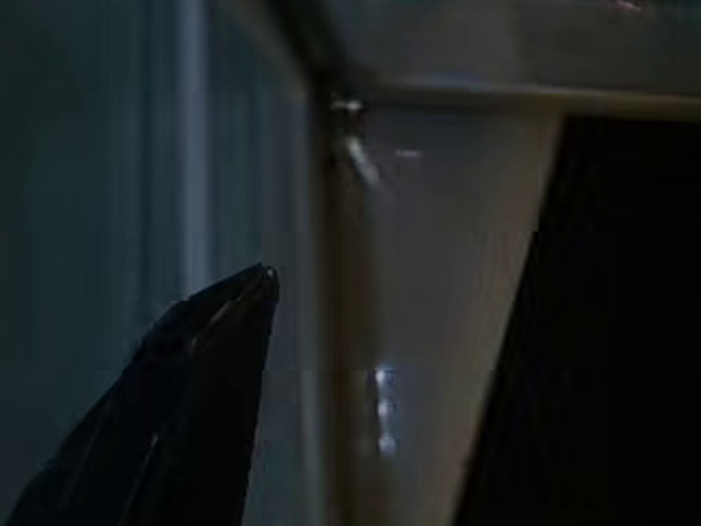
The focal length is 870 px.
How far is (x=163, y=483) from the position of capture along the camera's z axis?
0.077 metres

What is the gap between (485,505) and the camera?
0.666 metres

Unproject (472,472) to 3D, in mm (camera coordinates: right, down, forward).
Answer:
(95, 161, 674)

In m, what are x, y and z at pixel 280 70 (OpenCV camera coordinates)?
(-0.045, -0.126, 0.571)

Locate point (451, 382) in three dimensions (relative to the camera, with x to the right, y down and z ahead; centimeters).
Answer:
(8.0, 9.4, 69.0)

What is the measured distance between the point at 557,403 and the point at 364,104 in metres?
0.296

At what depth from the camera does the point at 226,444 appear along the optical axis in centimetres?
9.4

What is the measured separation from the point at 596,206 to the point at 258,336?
0.631 meters

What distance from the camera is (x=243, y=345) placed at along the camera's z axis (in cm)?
10.0

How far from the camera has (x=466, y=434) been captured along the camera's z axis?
2.229 ft

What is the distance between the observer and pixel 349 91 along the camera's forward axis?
706 mm

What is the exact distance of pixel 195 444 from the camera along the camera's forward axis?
8.4cm

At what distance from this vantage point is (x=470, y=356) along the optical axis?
0.692 metres

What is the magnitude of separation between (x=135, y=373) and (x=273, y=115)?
493 millimetres

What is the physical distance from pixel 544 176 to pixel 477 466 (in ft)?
0.788

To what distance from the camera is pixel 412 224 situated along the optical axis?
72.6cm
